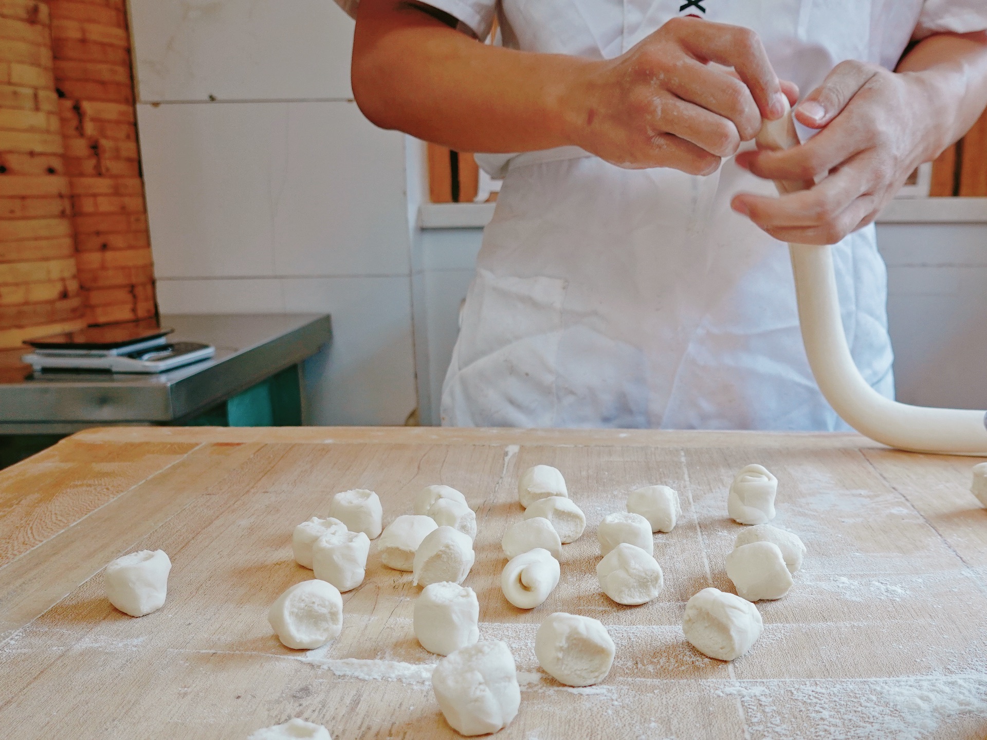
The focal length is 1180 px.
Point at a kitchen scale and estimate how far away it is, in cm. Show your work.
Location: (115, 349)
Opposite edges: (23, 357), (214, 347)
Size in pixels = √((214 - 23)² + (357 - 347)²) = 191 px
True size ≈ 20.0 cm
Distance from the camera = focal length · true size / size in pixels = 1180 · 20.0 / 191 = 123.6 cm
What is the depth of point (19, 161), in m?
1.36
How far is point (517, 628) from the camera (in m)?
0.70
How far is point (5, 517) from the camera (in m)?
0.83
